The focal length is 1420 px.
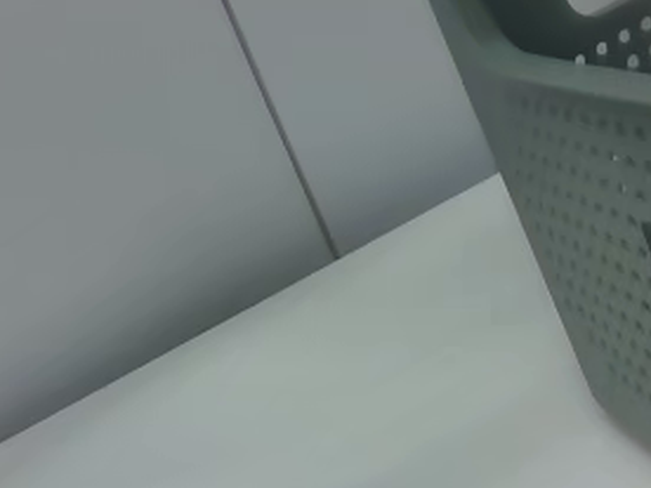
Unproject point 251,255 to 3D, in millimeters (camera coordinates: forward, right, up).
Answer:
(842, -44, -7)

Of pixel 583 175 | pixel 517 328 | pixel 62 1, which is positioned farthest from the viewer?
pixel 62 1

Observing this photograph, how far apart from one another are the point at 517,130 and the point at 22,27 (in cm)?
38.8

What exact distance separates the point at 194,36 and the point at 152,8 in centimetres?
2.9

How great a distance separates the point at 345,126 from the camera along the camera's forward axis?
2.785 ft

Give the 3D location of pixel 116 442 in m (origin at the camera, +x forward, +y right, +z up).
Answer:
(0.713, -0.105, -0.100)

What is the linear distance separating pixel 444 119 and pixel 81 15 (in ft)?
0.753

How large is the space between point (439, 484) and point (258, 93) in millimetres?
335

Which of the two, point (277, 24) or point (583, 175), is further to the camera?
point (277, 24)

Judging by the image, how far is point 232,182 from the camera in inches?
32.65

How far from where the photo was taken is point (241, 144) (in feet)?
2.713

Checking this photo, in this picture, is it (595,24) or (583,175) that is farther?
(595,24)

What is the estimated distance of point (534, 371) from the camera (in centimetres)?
60.9

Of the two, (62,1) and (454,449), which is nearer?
(454,449)

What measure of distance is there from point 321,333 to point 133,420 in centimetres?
10.8

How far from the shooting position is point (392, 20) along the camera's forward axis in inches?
33.30

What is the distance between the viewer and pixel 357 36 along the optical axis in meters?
0.840

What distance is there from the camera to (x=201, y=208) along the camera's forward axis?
0.825m

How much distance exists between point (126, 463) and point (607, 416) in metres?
0.248

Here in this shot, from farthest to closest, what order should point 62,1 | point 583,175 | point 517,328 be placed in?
point 62,1 > point 517,328 > point 583,175

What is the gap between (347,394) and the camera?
0.656m

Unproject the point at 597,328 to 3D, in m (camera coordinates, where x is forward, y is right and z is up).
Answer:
(0.490, 0.092, -0.029)

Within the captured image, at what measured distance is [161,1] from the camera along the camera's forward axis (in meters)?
0.793
